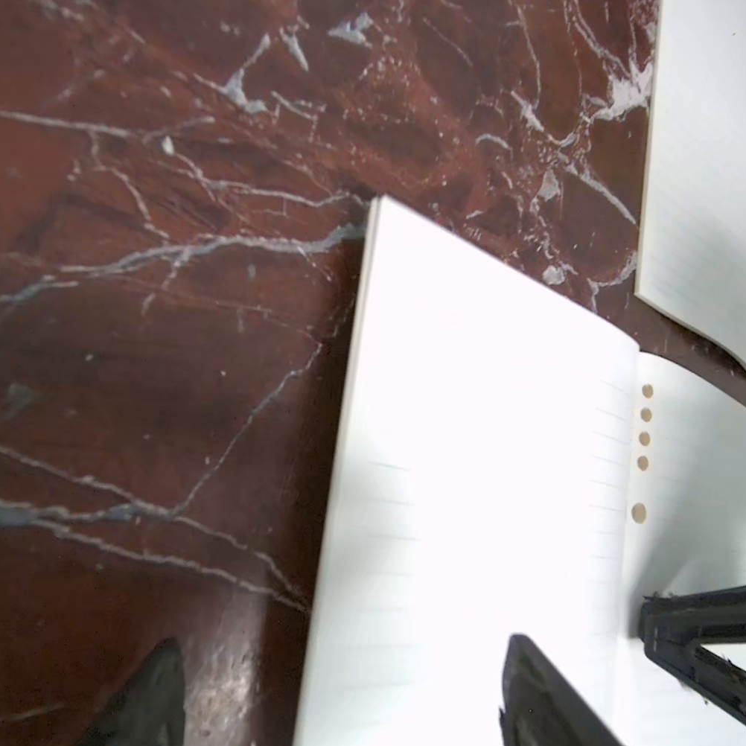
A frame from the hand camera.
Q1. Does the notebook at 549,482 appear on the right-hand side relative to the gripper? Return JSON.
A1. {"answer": true}

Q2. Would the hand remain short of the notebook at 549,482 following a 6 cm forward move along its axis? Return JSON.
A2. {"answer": true}

